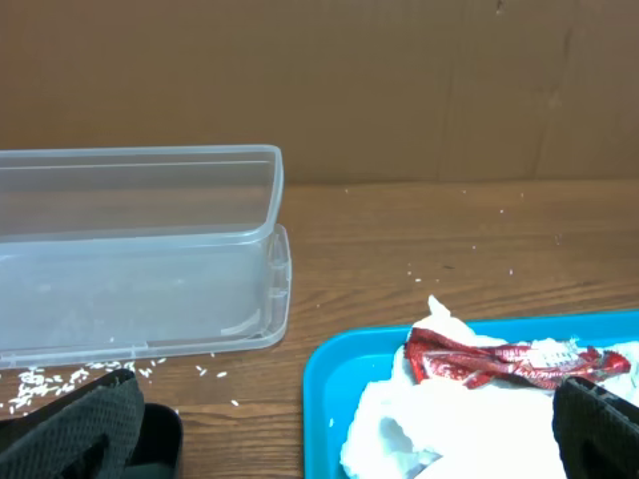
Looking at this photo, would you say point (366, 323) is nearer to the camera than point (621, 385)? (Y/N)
N
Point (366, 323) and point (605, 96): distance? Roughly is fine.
About 48 cm
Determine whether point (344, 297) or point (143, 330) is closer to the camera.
Point (143, 330)
